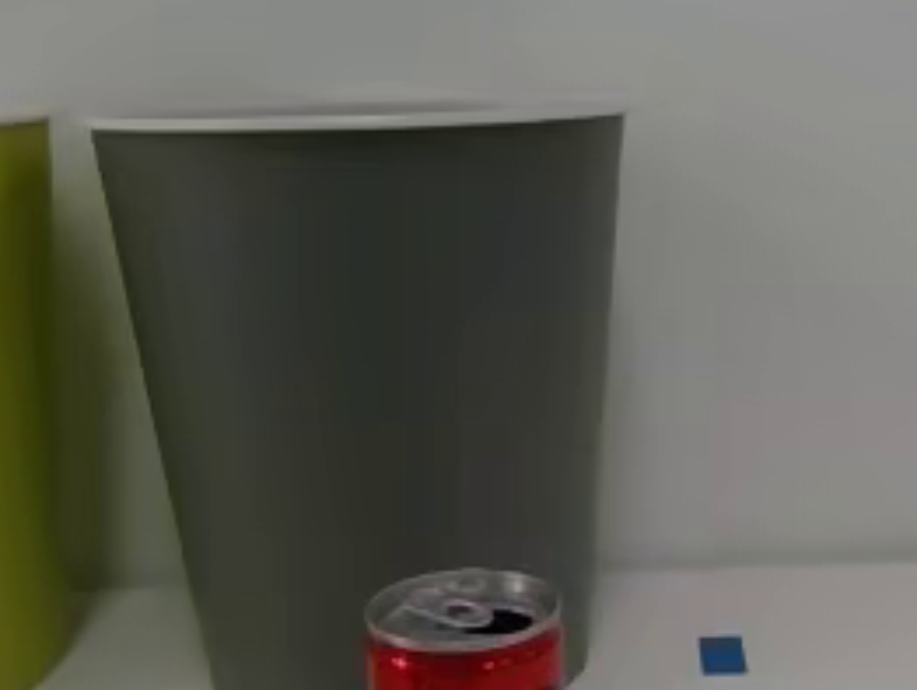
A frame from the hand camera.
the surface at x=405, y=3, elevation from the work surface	272 mm.
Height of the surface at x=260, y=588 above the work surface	61 mm.
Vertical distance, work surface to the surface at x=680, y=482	42 mm.
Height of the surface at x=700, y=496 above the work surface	35 mm.
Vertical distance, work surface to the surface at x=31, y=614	31 mm.
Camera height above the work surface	249 mm.
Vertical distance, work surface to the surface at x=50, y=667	0 mm.
